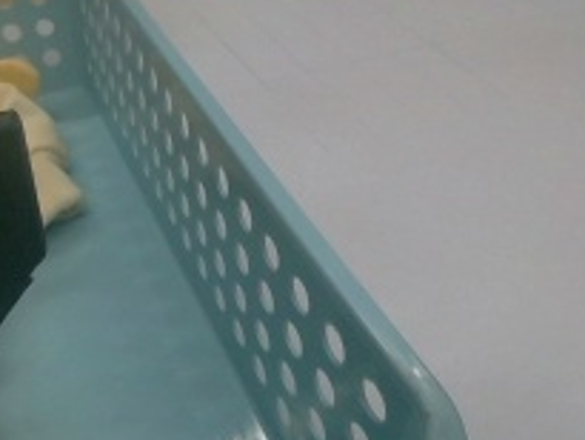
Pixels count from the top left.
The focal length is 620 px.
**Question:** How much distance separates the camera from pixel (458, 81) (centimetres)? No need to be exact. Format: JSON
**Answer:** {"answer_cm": 36}

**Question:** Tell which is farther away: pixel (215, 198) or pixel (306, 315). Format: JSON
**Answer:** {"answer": "pixel (215, 198)"}

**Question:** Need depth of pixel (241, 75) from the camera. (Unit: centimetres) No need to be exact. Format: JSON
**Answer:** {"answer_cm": 34}

